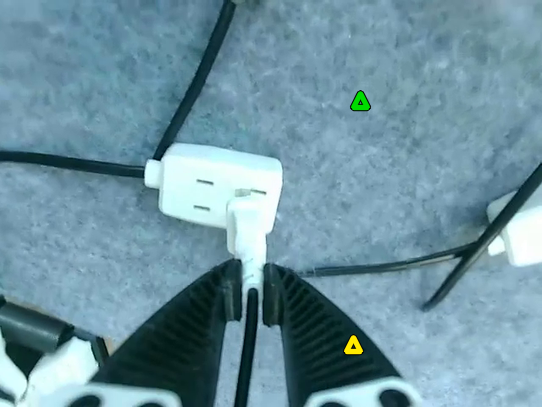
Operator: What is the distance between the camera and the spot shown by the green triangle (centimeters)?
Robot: approx. 15.5 cm
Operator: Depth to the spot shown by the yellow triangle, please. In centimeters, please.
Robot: approx. 9.1 cm
